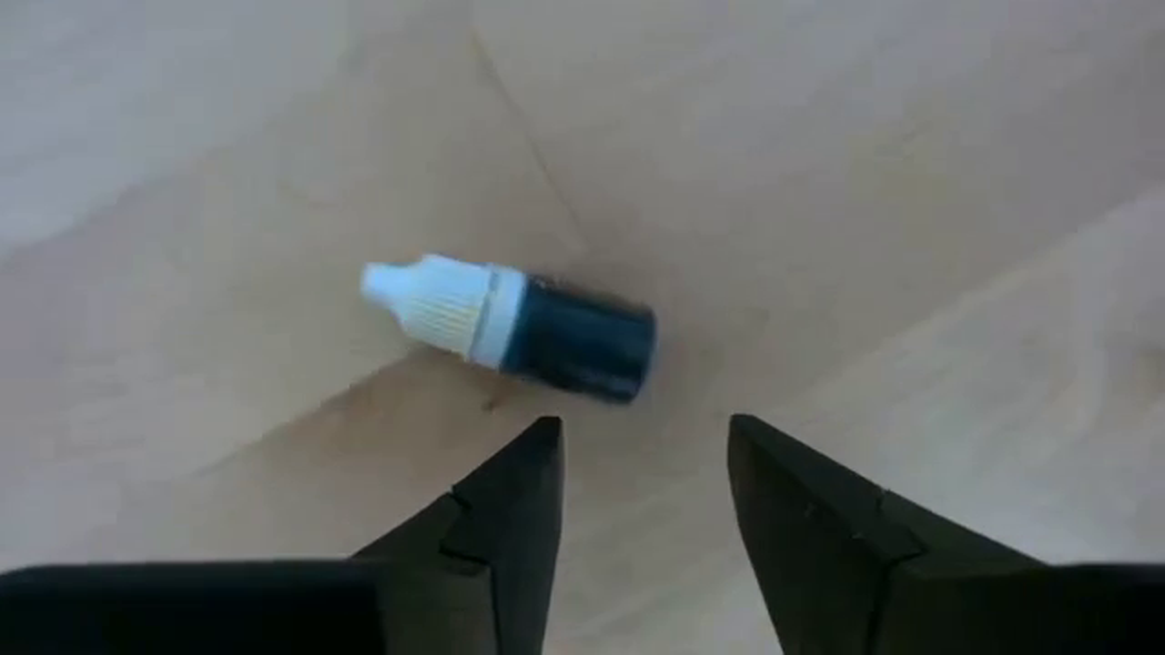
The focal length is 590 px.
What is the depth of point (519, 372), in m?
0.101
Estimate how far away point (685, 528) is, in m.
0.120
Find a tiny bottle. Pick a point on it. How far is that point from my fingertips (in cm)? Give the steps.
Where the fingertips would meet: pixel (642, 436), depth ≈ 11.0 cm
Tiny bottle: pixel (519, 328), depth ≈ 9.7 cm
Forward = object depth - fingertip depth = 9.7 - 11.0 = -1.3 cm
Right of the fingertips ≈ -2.1 cm
Down from the fingertips ≈ -2.0 cm
Straight-line distance = sqrt(forward^2 + right^2 + down^2) = sqrt((-1.3)^2 + (-2.1)^2 + (-2.0)^2) = 3.2 cm
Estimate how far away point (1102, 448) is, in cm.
12.9
